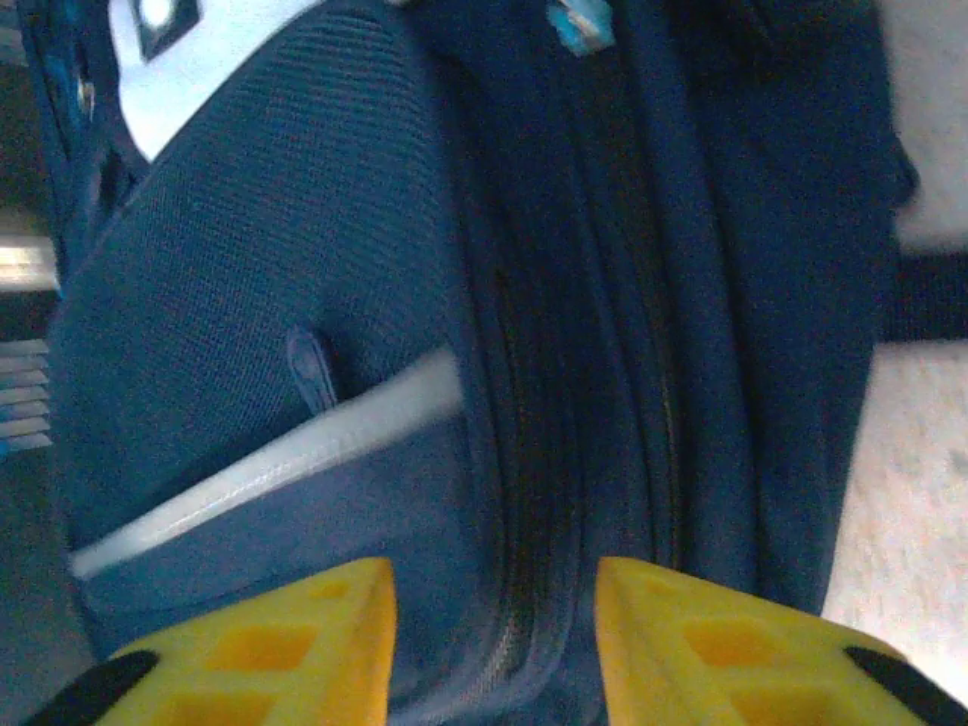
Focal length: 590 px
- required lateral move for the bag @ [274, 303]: left
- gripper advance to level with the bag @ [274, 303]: 7.7 cm
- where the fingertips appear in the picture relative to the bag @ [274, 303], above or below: below
